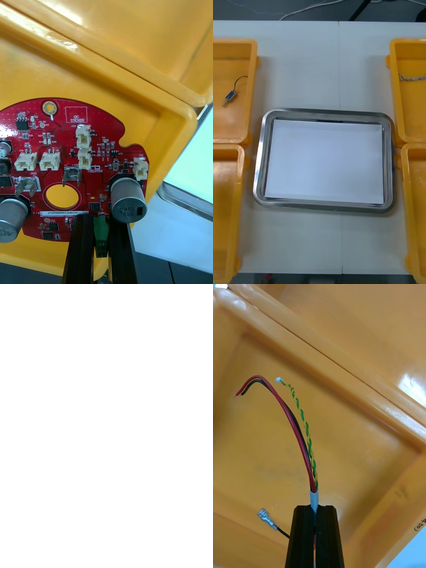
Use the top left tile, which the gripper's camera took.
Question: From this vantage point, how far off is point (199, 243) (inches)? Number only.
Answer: 14.5

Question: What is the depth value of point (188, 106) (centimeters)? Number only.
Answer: 20.3

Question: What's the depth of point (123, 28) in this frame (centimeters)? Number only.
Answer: 22.9

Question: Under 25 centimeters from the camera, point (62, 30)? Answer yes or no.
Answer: Yes

